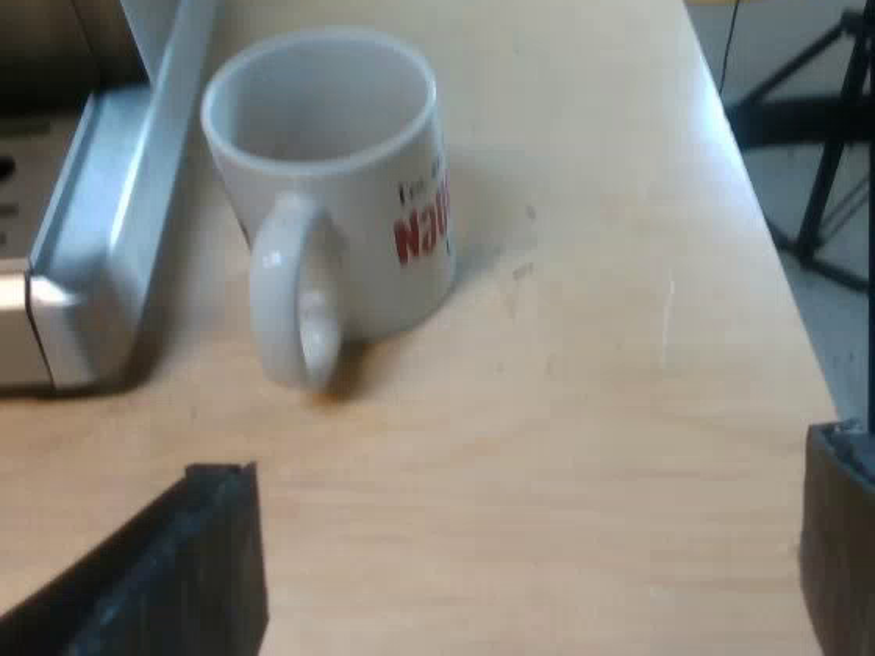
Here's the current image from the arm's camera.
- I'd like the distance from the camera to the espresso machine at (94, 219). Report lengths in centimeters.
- 35.9 centimeters
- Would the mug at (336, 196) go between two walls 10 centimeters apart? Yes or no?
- yes
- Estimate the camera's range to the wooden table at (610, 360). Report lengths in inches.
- 14.8 inches
